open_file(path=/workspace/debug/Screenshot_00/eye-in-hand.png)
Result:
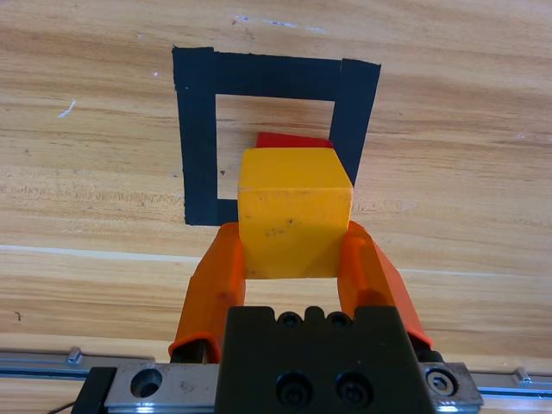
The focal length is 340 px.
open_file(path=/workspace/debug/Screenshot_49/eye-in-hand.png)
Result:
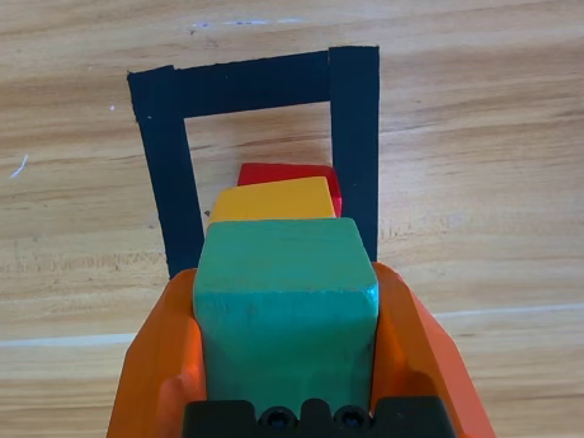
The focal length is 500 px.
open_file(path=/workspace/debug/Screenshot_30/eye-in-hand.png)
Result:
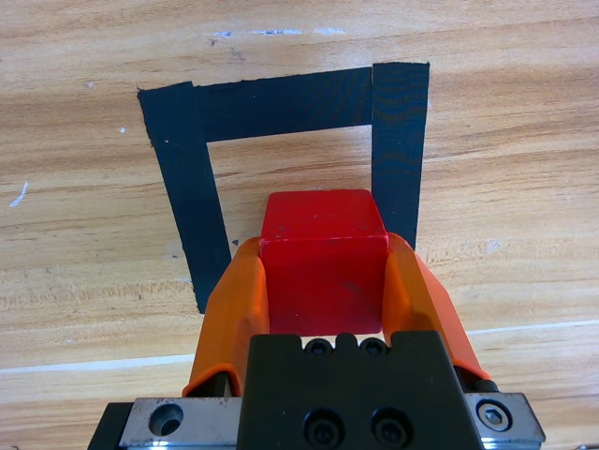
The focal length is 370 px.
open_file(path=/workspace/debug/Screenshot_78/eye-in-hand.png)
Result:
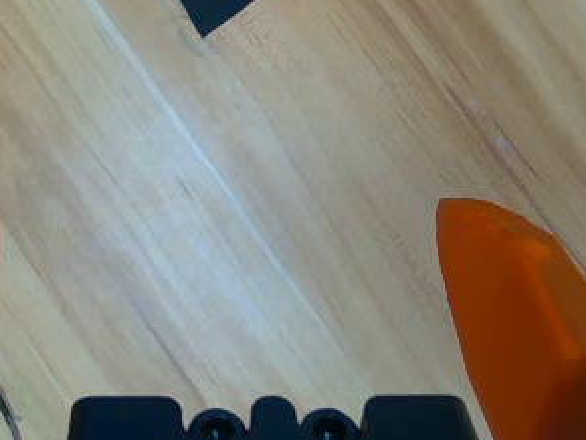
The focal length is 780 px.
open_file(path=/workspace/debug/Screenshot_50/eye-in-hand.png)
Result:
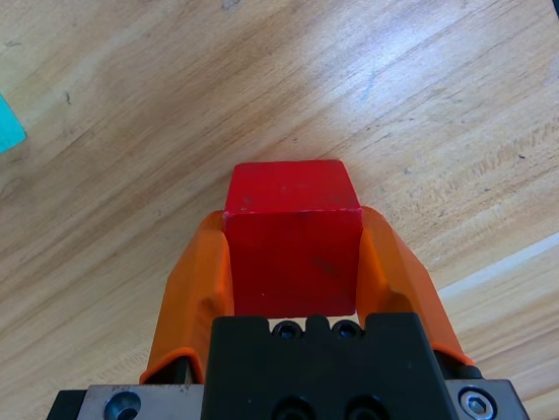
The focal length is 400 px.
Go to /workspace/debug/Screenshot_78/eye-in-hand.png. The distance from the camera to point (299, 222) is 32.4 cm.
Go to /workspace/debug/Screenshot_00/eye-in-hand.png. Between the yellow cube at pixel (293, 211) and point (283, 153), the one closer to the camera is the yellow cube at pixel (293, 211).
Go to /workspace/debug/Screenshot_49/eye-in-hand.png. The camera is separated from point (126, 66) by 20.4 cm.
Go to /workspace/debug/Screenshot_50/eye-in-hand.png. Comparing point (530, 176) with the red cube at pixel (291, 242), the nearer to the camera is the red cube at pixel (291, 242).
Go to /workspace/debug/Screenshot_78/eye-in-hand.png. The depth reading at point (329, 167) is 32.2 cm.
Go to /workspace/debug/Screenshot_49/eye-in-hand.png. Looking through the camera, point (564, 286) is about 25.2 cm away.
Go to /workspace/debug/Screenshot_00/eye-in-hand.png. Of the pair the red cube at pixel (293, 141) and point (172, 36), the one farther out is the red cube at pixel (293, 141).
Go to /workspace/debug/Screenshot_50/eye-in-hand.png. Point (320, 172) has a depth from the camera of 13.5 cm.
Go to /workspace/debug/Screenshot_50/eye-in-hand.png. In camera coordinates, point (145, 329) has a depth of 18.6 cm.
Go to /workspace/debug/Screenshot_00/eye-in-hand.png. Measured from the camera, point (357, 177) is 19.8 cm away.
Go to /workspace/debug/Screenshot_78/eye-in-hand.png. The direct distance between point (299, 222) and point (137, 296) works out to 7.6 cm.
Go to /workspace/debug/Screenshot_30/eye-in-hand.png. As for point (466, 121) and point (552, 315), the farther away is point (552, 315).
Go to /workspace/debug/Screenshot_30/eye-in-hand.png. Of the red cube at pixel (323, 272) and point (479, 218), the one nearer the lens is the red cube at pixel (323, 272).
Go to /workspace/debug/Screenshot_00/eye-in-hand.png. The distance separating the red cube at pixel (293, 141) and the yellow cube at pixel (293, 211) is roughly 7.5 cm.
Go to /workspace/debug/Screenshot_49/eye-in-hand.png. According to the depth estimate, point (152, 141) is 21.7 cm from the camera.
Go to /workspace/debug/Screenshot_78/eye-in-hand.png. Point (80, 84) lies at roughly 32.3 cm from the camera.
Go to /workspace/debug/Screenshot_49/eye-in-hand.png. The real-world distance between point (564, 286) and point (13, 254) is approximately 27.2 cm.
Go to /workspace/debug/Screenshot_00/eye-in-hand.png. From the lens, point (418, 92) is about 17.3 cm away.
